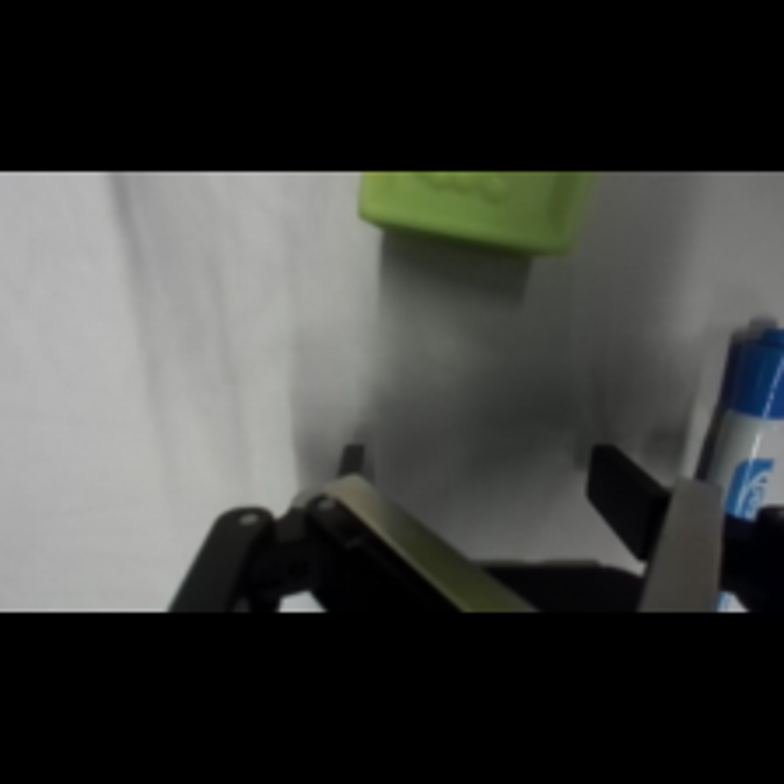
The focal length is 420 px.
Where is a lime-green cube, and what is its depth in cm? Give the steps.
Position in the image: (530, 215)
Opposite edges: (362, 213), (579, 213)
Size in the image = 579 − 362 = 217 px
Physical size ≈ 5.2 cm
Distance from the camera = focal length × physical size ÷ size in the image = 420 × 5.2 ÷ 217 = 10.1 cm
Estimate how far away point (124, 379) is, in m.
0.18
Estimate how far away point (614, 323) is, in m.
0.15
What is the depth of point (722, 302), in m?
0.15
